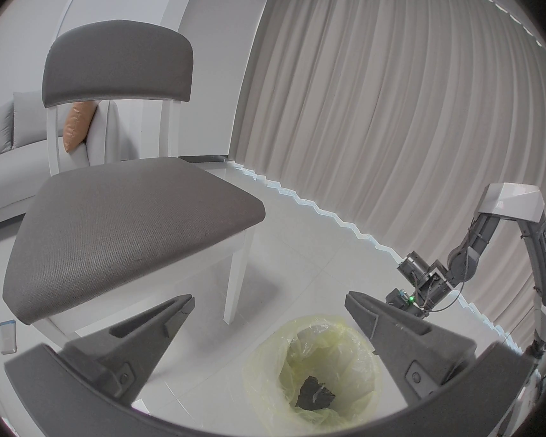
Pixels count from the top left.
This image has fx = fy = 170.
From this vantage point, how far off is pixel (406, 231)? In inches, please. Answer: About 41.7 inches.
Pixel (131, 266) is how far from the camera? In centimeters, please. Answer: About 12.4 centimeters.
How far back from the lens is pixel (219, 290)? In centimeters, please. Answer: About 58.5 centimeters.
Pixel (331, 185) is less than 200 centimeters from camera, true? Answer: Yes.
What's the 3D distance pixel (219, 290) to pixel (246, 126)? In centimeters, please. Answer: About 185.8 centimeters.
